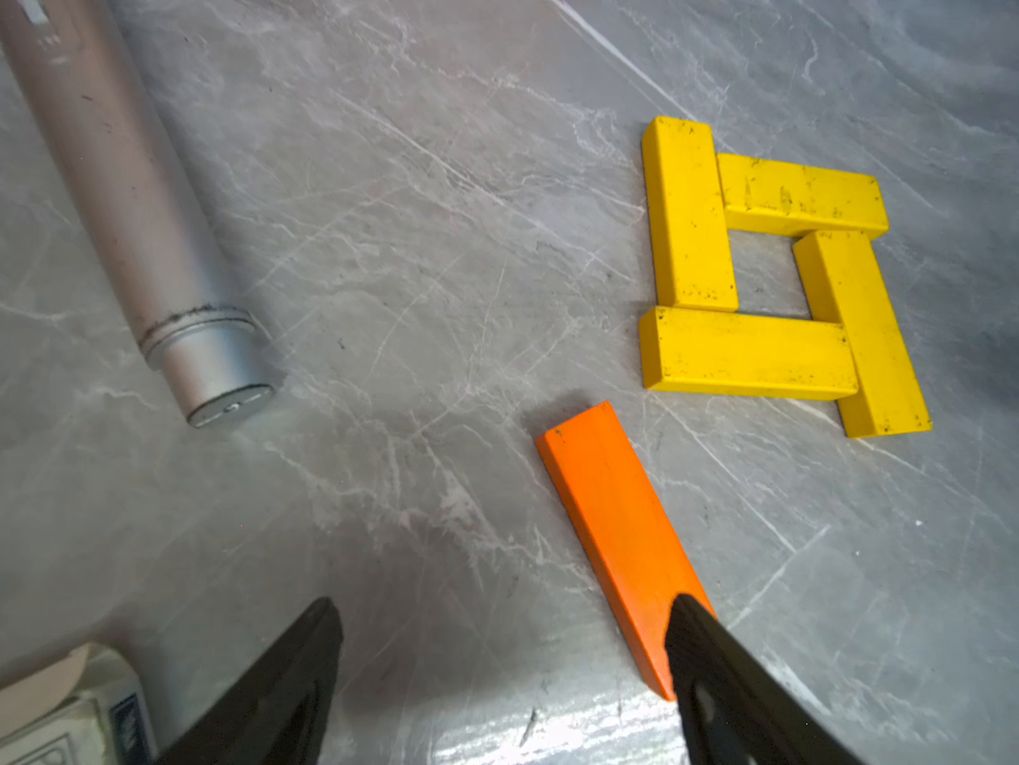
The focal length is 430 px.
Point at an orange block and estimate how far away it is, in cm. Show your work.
Position in the image: (594, 467)
Edges: (595, 571), (675, 534)
Size in the image = √((675 − 595)² + (571 − 534)²) = 88 px
True size ≈ 3.1 cm
Distance from the camera = focal length × true size ÷ size in the image = 430 × 3.1 ÷ 88 = 15.1 cm
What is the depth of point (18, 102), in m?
0.16
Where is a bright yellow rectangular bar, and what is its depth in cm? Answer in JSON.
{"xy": [709, 352], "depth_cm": 17.2}
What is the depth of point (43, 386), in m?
0.14
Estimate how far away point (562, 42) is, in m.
0.22
